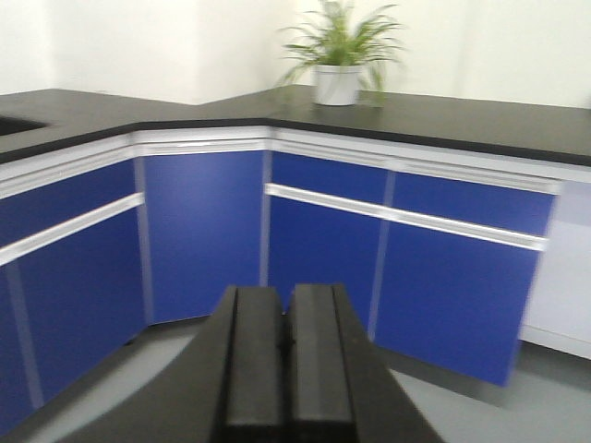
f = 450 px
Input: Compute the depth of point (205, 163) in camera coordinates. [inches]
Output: 52.4 inches
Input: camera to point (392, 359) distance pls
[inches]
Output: 58.0 inches
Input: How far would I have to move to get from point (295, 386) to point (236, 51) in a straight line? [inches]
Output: 64.5 inches
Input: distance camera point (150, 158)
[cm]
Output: 126.3 centimetres
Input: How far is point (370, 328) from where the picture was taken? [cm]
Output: 140.6 centimetres
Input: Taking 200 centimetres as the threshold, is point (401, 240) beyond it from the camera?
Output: no
